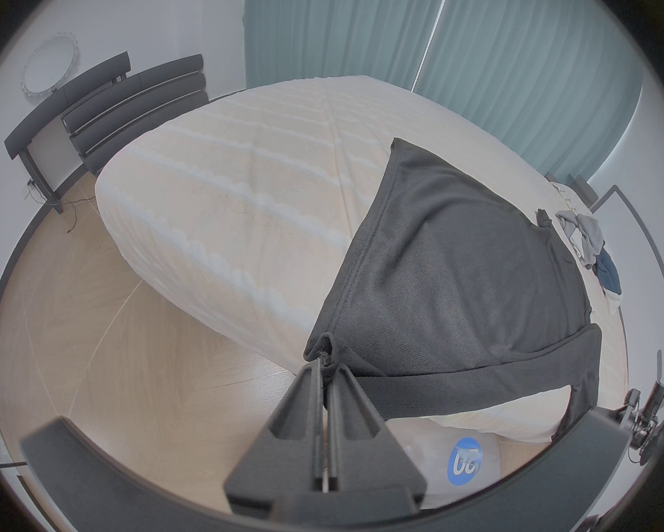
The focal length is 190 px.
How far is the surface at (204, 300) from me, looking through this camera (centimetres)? 17.3 cm.
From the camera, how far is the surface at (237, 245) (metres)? About 0.151 m.
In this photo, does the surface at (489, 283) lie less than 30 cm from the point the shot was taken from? yes
